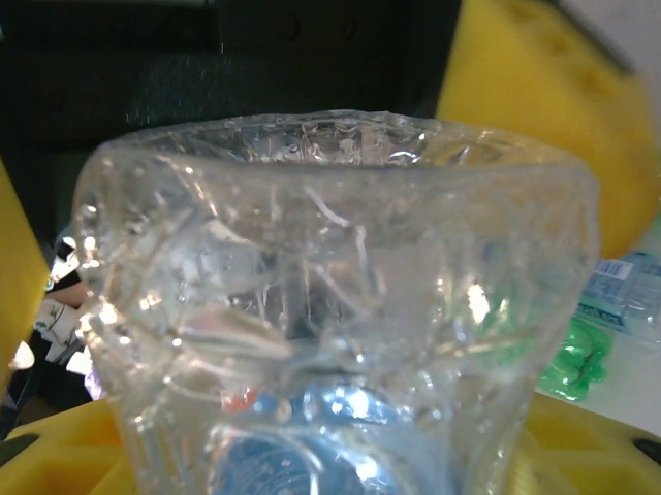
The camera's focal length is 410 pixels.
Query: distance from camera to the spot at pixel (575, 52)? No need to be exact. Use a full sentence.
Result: The distance from the camera to the spot at pixel (575, 52) is 0.08 m.
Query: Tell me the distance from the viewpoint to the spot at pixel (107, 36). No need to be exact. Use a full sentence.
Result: The distance between the lens and the spot at pixel (107, 36) is 0.09 m.
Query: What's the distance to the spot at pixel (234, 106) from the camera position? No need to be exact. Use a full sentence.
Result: The camera sees the spot at pixel (234, 106) at a depth of 0.11 m.
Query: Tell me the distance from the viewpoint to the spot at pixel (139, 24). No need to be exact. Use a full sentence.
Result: From the viewpoint of this photo, the spot at pixel (139, 24) is 0.09 m away.
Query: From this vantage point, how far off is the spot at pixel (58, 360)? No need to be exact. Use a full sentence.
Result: The z-distance from the camera to the spot at pixel (58, 360) is 1.20 m.
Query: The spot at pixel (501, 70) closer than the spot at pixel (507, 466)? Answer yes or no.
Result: No
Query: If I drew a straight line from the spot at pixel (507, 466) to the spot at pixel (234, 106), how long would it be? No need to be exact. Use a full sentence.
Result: The segment joining the spot at pixel (507, 466) and the spot at pixel (234, 106) has a length of 0.10 m.
